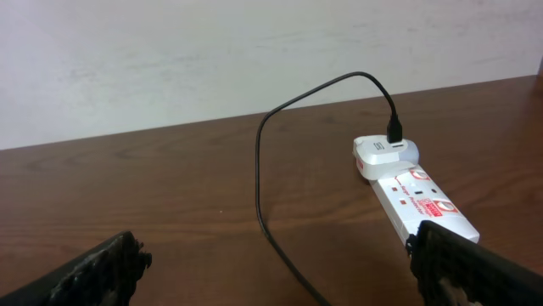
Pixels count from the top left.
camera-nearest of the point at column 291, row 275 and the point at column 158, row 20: the point at column 291, row 275
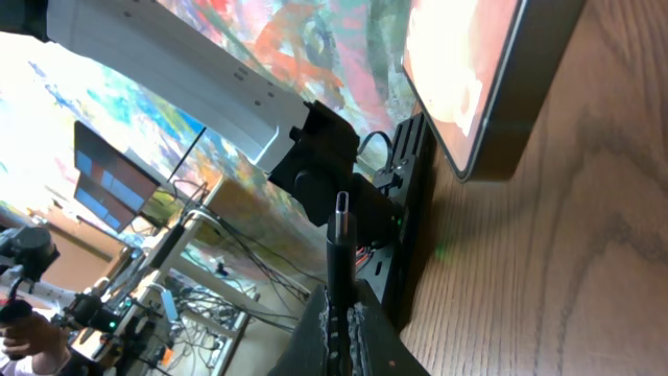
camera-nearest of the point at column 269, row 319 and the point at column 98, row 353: the point at column 98, row 353
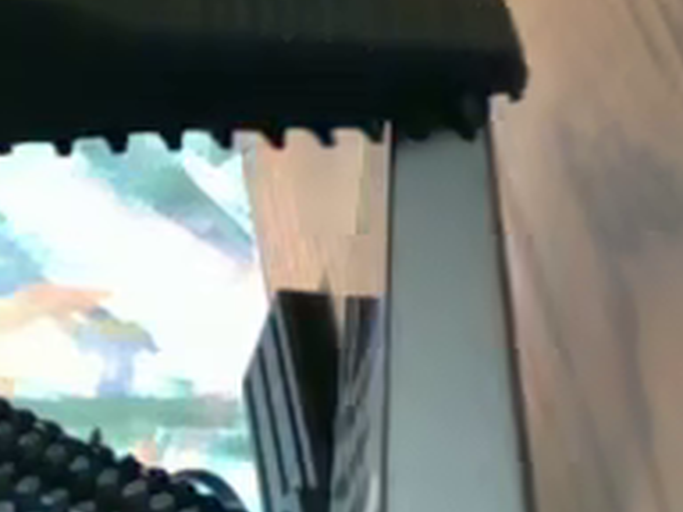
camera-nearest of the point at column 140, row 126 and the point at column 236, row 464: the point at column 140, row 126
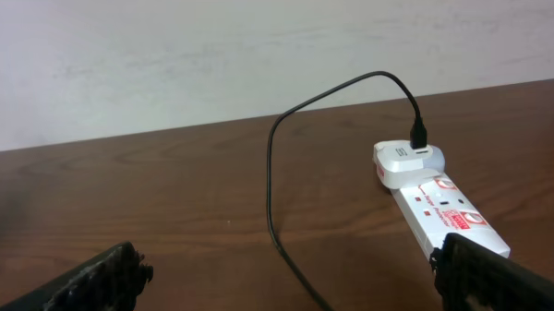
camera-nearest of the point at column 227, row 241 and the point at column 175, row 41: the point at column 227, row 241
